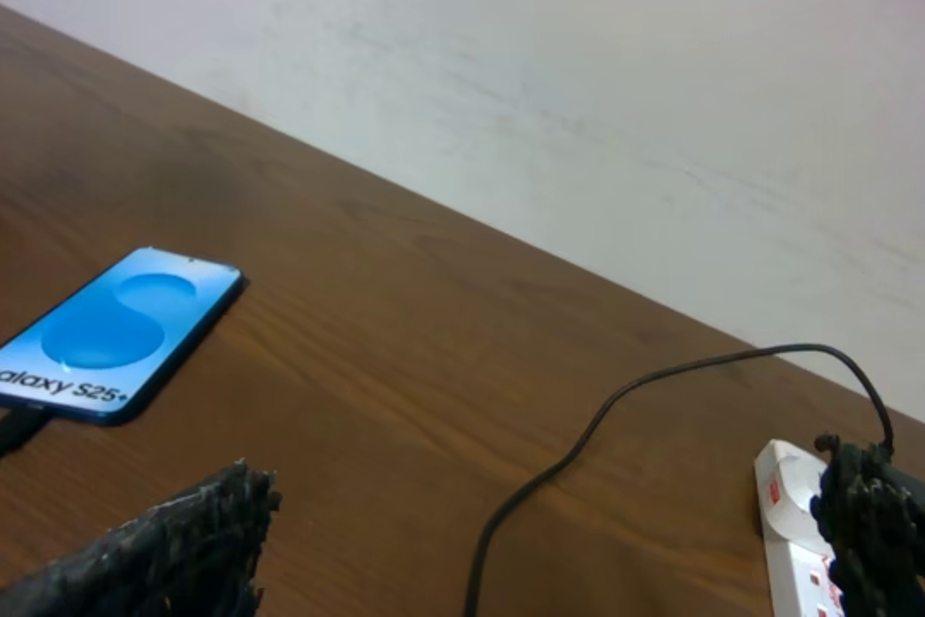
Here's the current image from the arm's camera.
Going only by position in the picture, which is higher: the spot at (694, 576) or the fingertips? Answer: The fingertips are higher in the picture.
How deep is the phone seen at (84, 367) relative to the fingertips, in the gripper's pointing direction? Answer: 17.4 centimeters.
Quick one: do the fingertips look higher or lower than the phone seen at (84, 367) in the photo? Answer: In the photo, the fingertips appear lower than the phone seen at (84, 367).
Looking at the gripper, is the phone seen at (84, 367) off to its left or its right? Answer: Looks like left.
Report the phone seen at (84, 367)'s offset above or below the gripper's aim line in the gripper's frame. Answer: It's 7.7 centimeters down.
